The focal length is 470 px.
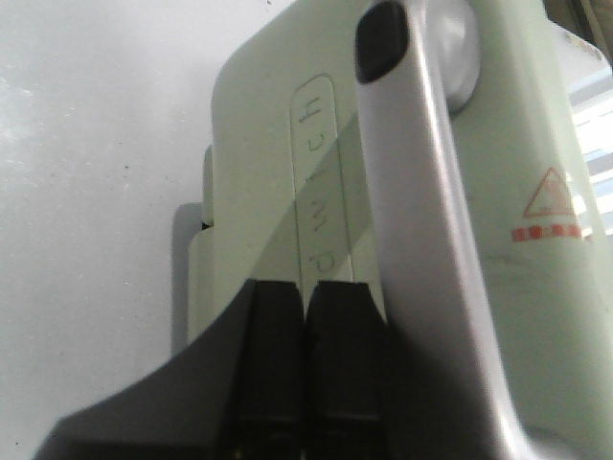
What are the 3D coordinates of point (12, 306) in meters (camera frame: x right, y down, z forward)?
(-0.161, 0.053, 0.259)

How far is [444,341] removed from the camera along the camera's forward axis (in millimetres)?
86

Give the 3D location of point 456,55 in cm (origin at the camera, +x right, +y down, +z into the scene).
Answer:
(3.7, -3.8, 11.7)

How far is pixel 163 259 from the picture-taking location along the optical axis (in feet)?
1.028

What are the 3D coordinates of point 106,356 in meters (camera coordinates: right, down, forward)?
(-0.117, 0.087, 0.277)

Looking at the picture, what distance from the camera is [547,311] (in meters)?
0.109

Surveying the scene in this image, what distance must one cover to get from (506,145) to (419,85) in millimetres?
38

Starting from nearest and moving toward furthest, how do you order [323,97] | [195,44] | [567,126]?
[567,126]
[323,97]
[195,44]

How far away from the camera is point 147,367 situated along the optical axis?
28.7cm

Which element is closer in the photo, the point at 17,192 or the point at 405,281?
the point at 405,281

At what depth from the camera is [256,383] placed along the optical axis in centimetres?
8.0

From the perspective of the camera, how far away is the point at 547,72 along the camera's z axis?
12.9 centimetres

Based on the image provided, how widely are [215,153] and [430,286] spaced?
0.176m

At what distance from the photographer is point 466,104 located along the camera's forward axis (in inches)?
5.08

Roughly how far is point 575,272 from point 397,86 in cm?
5.8

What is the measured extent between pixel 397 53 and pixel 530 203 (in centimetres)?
5.0

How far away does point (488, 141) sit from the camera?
0.125 meters

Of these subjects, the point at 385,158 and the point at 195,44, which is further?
the point at 195,44

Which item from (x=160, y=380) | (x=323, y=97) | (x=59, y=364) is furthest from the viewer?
(x=59, y=364)

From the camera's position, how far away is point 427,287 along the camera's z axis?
0.299 ft

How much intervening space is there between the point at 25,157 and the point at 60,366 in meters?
0.125

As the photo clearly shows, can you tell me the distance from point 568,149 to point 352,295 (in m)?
0.067
